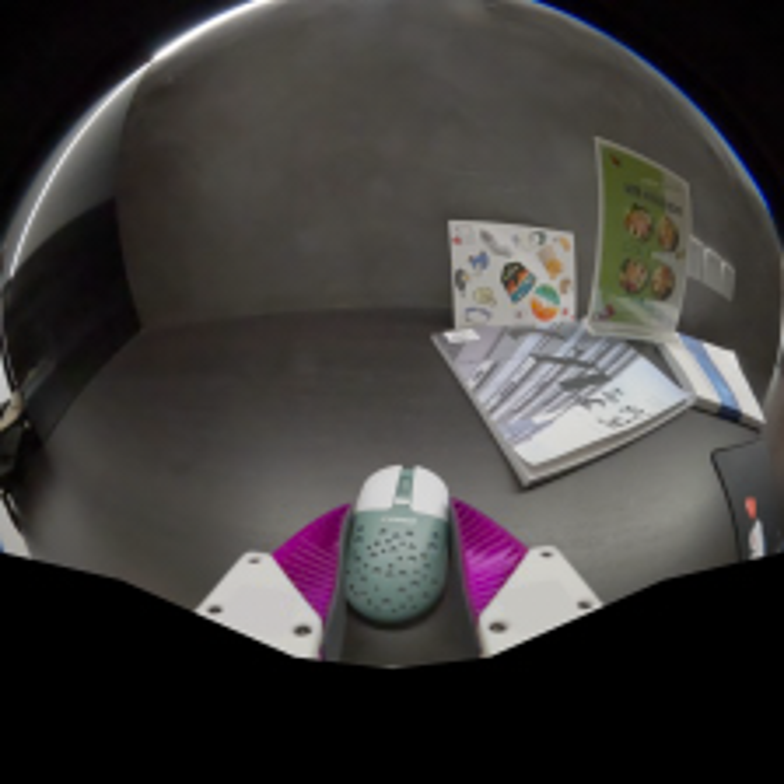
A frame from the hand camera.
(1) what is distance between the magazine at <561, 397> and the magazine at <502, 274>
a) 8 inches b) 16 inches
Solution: a)
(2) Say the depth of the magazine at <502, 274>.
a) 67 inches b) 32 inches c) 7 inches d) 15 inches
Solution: d)
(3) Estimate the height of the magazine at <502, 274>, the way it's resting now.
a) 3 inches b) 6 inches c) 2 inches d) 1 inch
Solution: b)
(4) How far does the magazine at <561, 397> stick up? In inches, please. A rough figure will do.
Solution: 1 inch
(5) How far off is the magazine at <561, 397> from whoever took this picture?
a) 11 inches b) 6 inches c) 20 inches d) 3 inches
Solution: a)
